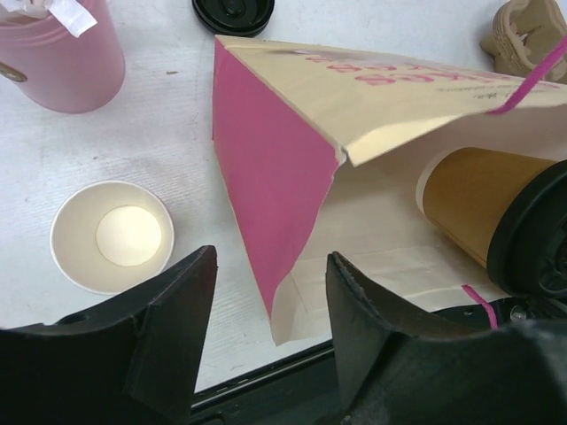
Operator: Suppose I rotate this shot 90° clockwise to make it portrait. Will the black round lid near (239, 18) sit higher or lower in the frame than the takeout coffee near (499, 203)?
Robot: Higher
Operator: If the two vertical halves of the frame changed places, would the takeout coffee near (499, 203) be found to the left of the centre line?
Robot: Yes
